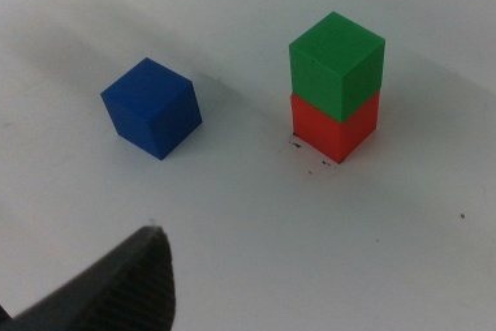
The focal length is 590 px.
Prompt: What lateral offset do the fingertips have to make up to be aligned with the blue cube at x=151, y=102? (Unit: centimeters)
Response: Left by 13.5 centimeters

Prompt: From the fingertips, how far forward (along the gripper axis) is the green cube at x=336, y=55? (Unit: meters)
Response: 0.297 meters

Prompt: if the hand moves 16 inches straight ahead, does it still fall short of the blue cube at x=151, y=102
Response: No

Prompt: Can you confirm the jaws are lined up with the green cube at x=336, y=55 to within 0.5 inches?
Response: No

